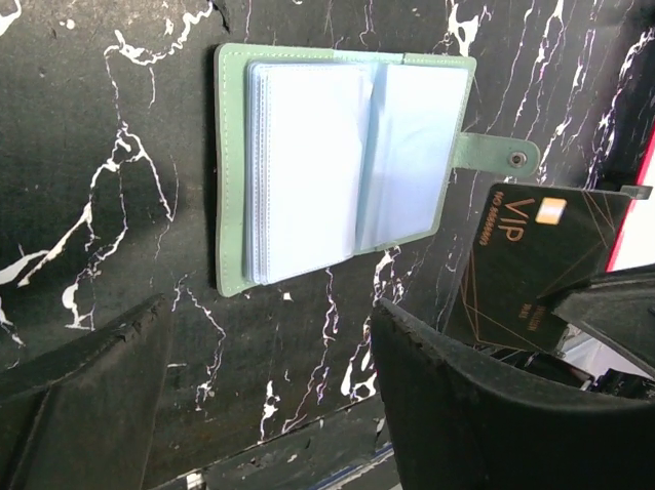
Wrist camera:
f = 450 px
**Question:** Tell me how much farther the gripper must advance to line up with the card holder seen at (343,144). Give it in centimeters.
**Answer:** around 8.4 cm

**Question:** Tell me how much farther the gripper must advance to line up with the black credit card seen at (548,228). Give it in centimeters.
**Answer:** around 4.2 cm

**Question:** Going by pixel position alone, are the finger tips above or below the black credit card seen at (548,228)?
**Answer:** below

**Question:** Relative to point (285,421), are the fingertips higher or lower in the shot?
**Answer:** higher

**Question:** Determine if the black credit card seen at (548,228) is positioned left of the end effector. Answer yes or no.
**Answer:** no

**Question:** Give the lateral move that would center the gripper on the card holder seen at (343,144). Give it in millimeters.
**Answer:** right 33 mm

